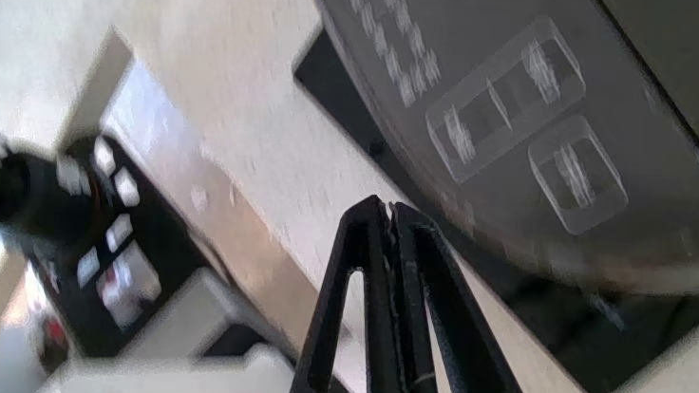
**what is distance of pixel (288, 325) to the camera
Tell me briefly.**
About 488 mm.

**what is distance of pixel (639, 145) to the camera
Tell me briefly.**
About 160 mm.

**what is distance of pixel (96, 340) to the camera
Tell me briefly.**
About 565 mm.

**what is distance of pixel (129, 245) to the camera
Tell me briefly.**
About 573 mm.

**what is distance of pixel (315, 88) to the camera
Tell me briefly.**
About 465 mm.

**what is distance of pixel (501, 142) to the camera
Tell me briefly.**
About 184 mm.

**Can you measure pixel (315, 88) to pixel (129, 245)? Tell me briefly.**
Straight line: 248 mm.

